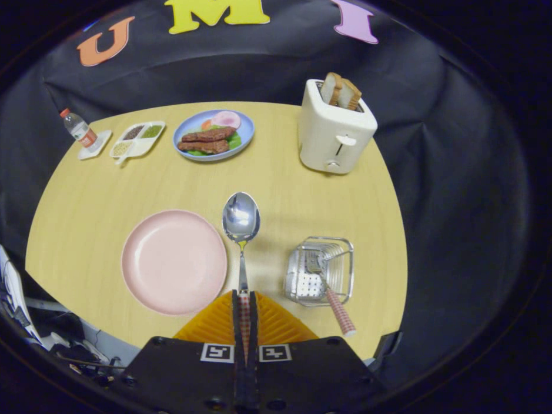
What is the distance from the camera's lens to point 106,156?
0.381 m

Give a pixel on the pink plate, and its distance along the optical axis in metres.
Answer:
(174, 261), 0.284 metres

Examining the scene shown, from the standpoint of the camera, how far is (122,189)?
338mm

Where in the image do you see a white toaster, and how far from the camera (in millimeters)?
(334, 129), 288 millimeters

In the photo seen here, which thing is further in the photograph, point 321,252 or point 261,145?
point 261,145

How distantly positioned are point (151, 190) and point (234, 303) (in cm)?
36.0

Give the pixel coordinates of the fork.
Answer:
[331, 291]

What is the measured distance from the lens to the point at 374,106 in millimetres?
571

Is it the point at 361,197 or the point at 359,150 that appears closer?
the point at 359,150

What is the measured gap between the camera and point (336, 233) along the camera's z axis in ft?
1.170

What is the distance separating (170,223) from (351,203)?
0.373 m

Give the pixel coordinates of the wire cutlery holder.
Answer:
[320, 270]

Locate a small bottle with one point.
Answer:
(78, 127)

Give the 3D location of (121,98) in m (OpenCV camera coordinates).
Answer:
(-0.613, -0.543, 0.447)

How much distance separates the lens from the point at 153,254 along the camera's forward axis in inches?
11.09

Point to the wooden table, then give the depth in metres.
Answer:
[93,197], 0.313 metres

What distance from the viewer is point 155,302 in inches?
9.24

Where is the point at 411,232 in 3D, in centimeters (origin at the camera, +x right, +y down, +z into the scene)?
(70.5, 13.9, 77.2)

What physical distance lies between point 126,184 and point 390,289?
0.659 m

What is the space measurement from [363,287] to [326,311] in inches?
3.53

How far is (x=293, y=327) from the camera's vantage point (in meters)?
0.083

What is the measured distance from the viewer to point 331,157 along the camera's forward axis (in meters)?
0.356

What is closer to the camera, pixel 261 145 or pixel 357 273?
pixel 357 273
